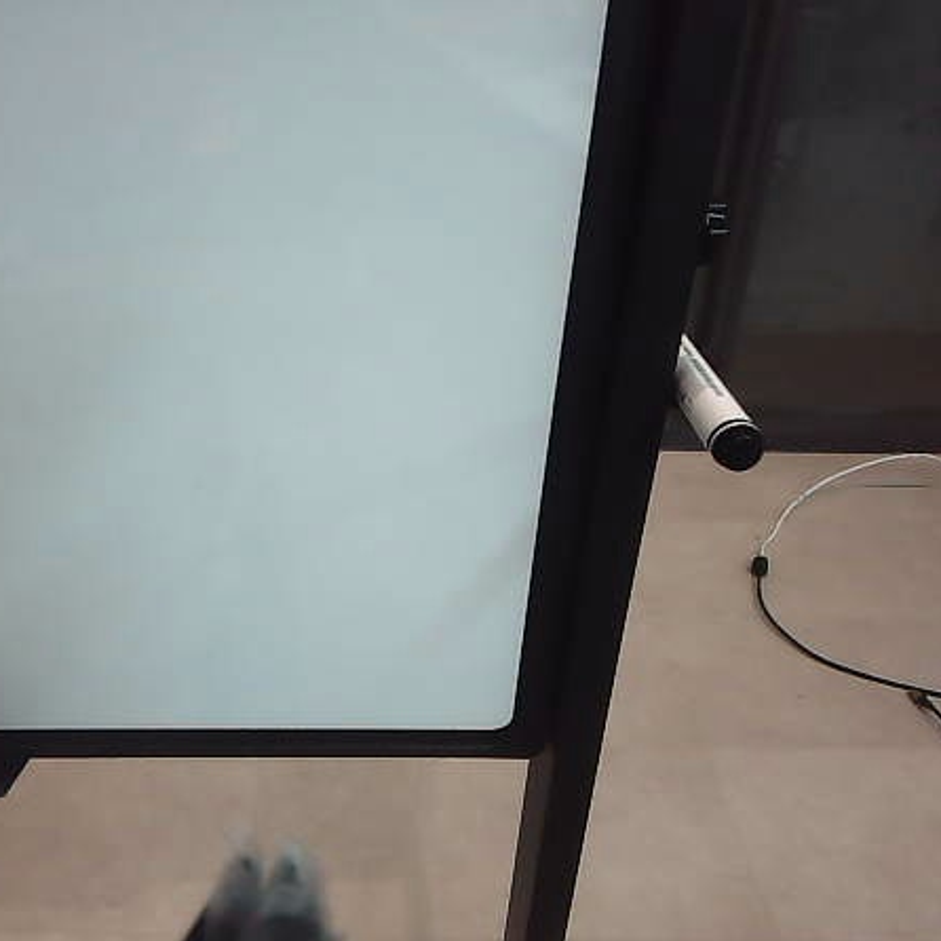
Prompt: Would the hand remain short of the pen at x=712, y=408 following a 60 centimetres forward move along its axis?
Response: no

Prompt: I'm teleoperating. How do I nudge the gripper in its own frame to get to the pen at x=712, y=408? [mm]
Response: 127 millimetres to the right, 63 millimetres down, 239 millimetres forward

